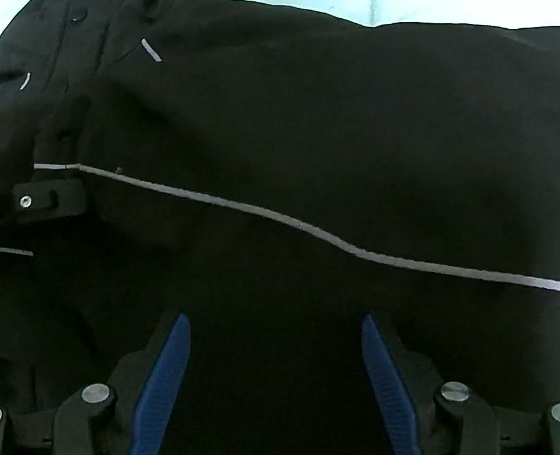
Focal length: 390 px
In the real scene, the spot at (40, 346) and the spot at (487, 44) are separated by 27.9 cm, point to point.
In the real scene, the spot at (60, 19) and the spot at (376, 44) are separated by 28.9 cm, point to point.
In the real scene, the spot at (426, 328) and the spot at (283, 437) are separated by 6.6 cm, point to point.
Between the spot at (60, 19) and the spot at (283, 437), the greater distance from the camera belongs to the spot at (60, 19).
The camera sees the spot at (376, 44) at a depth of 16.6 cm.
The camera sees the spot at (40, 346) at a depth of 17.2 cm.
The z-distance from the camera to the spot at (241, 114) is 16.8 cm.
